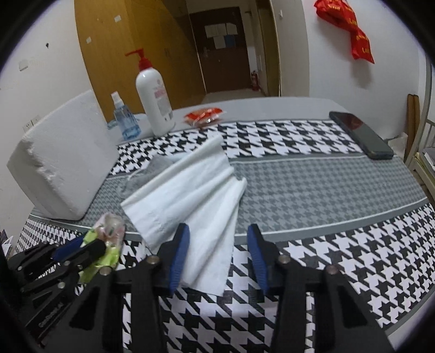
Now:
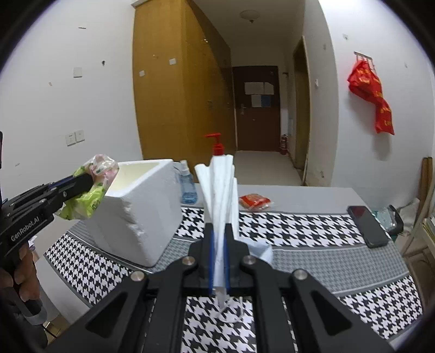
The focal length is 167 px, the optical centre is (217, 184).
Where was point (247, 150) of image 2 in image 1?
[217, 91]
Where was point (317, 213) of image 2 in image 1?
[288, 118]
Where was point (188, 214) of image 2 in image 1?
[127, 149]
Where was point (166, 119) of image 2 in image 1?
[120, 75]
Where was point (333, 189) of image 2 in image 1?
[307, 99]
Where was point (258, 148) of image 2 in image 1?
[229, 88]
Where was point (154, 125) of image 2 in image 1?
[110, 84]
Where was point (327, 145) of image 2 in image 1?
[299, 72]
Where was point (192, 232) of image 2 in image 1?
[126, 166]
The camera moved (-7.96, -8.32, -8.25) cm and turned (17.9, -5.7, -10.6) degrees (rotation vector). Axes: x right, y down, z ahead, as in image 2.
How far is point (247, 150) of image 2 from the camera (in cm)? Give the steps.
Same point in image 1: (217, 91)
Lens distortion: too large to triangulate
Estimated depth ≈ 389.0 cm
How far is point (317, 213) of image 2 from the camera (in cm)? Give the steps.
Same point in image 1: (288, 118)
Lens distortion: too large to triangulate
Estimated depth ≈ 38.3 cm
